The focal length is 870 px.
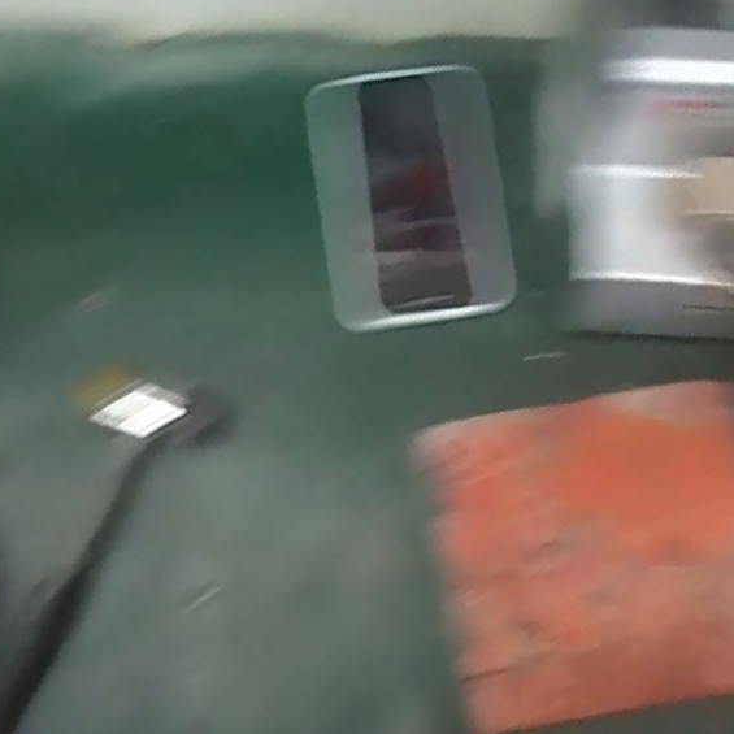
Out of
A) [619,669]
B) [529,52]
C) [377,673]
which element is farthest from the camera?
[529,52]

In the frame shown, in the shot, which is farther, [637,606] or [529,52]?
[529,52]

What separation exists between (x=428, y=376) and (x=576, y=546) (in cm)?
11.9

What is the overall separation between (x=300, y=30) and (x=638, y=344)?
0.848 feet

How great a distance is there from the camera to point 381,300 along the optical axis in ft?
1.471

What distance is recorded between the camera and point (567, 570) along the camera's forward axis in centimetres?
37.2

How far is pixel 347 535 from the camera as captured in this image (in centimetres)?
43.3

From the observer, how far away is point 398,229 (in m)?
0.452

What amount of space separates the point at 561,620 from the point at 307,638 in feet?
0.405

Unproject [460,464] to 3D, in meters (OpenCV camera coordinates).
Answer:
(0.041, 0.042, 0.379)

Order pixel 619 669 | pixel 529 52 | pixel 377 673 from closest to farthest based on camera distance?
pixel 619 669 → pixel 377 673 → pixel 529 52

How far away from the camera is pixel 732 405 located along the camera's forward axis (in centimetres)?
38.9

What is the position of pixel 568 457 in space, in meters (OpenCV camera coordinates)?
(0.089, 0.040, 0.381)

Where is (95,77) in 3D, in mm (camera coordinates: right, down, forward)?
(-150, -160, 478)

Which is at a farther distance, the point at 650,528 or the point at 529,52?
the point at 529,52

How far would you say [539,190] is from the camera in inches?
17.94

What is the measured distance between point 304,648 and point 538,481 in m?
0.138

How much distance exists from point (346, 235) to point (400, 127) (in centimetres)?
7.0

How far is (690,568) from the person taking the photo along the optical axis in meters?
0.370

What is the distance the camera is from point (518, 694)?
360 millimetres

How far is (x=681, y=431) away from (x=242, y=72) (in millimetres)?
305

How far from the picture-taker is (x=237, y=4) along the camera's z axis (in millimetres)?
496

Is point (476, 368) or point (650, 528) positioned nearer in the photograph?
point (650, 528)
